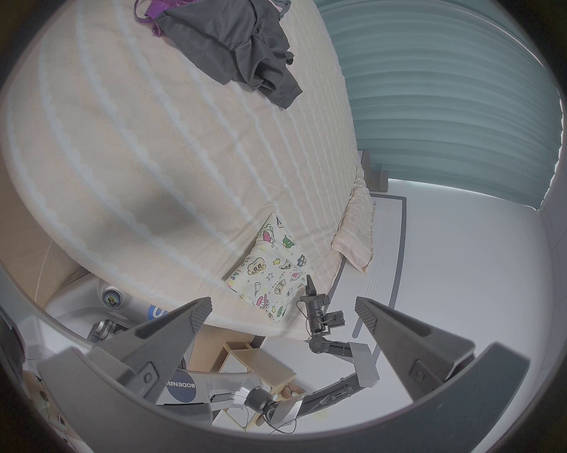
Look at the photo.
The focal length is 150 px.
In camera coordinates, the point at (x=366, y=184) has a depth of 1.535 metres.
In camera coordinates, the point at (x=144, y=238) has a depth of 0.178 metres.
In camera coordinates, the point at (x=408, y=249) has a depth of 0.987 metres.
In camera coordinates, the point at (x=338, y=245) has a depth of 0.889 metres.
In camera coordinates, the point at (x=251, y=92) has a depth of 0.274 metres.
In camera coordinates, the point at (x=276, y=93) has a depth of 0.307 metres.
